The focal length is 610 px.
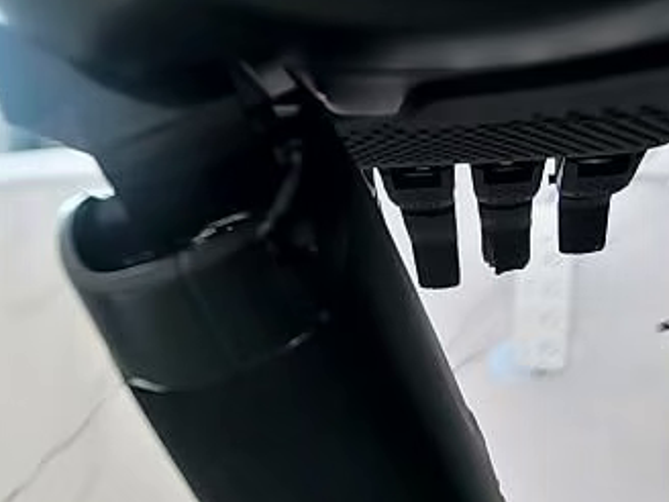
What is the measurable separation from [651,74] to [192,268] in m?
0.05

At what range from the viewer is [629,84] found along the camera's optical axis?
62 mm

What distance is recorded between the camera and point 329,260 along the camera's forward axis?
67mm

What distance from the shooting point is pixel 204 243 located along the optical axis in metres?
0.07

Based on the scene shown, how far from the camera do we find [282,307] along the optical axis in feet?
0.22

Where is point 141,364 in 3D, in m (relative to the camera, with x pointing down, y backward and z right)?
(0.013, -0.072, -0.021)

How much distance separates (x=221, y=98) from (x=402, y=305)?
29 millimetres

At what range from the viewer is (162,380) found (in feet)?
0.23

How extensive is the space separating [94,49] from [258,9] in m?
0.01

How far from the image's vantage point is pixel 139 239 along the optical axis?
6.8 cm

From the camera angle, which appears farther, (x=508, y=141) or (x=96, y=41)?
(x=508, y=141)

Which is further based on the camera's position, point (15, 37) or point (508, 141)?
point (508, 141)

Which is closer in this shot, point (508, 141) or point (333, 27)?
point (333, 27)

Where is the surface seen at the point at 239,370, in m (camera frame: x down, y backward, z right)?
(0.013, -0.068, -0.010)

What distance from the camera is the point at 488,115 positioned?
0.07 metres

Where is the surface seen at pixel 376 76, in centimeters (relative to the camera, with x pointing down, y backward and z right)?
(-1.7, -6.4, 0.4)

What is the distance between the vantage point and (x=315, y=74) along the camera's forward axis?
6.4 cm

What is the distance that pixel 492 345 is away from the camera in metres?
0.80

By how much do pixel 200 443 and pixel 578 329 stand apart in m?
0.74

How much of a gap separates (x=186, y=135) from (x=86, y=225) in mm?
15
